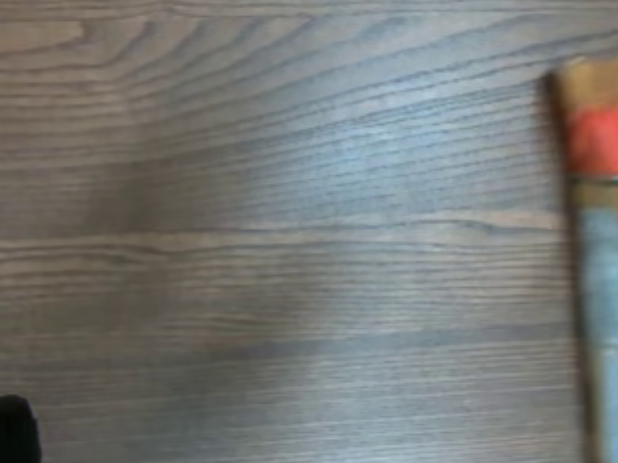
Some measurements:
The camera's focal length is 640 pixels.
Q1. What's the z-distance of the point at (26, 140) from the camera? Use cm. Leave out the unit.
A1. 37.7

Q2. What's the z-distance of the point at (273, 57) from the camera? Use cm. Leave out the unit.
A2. 37.8

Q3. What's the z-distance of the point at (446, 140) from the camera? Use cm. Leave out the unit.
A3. 38.4

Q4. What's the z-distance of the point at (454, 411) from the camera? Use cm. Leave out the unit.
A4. 39.6

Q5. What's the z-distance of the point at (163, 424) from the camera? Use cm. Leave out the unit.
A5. 39.1

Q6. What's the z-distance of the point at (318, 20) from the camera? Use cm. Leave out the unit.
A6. 37.7

